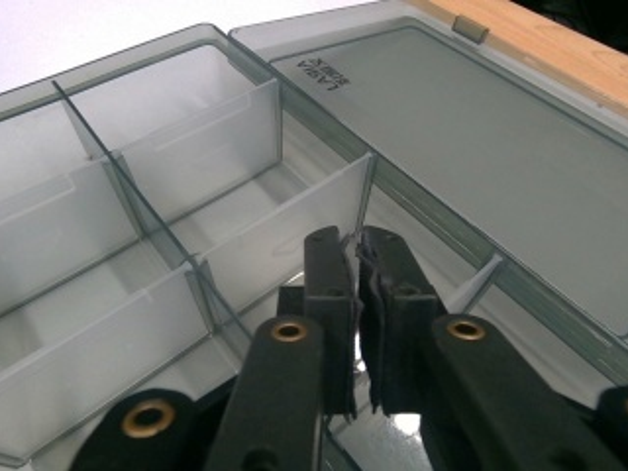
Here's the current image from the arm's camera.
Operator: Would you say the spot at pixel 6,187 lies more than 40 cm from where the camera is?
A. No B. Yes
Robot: A
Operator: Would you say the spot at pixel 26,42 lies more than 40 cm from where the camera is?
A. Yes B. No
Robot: B
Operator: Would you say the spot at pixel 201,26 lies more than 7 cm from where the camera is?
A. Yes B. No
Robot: A
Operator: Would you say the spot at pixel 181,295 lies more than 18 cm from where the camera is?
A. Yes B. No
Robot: B
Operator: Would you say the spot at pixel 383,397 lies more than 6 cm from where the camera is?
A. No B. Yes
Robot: B
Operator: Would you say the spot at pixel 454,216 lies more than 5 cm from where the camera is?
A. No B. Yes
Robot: B
